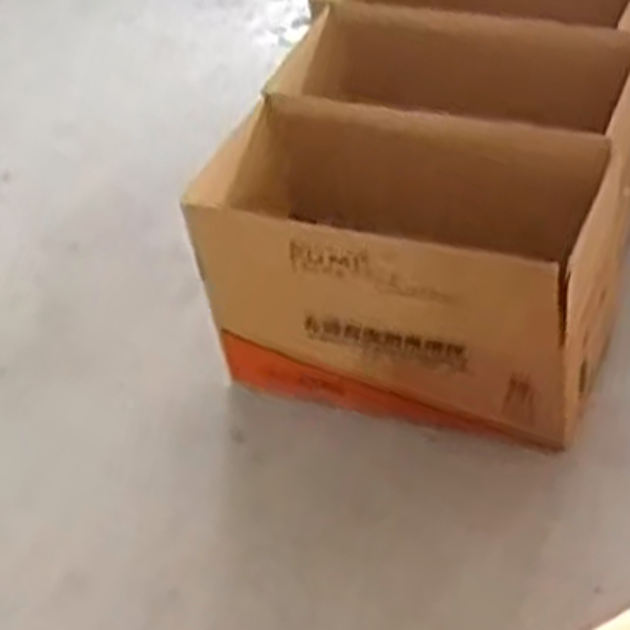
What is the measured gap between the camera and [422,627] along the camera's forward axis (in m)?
1.01

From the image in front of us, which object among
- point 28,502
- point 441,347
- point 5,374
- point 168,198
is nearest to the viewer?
point 441,347

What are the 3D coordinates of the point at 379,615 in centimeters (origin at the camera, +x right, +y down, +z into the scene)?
(5.4, 24.8, 102.6)

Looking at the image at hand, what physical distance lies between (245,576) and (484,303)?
1.041 ft

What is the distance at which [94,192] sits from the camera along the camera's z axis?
58.44 inches

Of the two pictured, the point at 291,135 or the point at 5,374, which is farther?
the point at 5,374

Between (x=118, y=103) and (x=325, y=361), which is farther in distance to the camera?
(x=118, y=103)

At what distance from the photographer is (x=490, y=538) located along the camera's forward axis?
1.04 m

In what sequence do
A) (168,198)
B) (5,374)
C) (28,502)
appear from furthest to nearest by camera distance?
(168,198), (5,374), (28,502)

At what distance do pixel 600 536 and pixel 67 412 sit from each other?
1.776 feet

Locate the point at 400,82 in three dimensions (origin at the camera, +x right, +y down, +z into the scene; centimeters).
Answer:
(8.9, -24.4, 127.1)

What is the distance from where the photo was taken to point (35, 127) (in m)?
1.56

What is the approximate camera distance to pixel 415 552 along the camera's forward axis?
41.34 inches

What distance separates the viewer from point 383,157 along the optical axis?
42.90 inches

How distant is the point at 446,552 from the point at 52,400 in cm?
44.5

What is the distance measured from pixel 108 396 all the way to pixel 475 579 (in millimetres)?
436

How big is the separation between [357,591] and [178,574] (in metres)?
0.15

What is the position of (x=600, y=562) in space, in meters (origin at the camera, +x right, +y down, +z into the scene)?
(0.235, 0.204, 1.002)

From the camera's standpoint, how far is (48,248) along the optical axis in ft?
4.67

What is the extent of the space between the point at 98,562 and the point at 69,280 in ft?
1.33

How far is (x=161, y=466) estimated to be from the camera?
1181 mm

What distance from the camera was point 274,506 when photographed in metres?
1.12
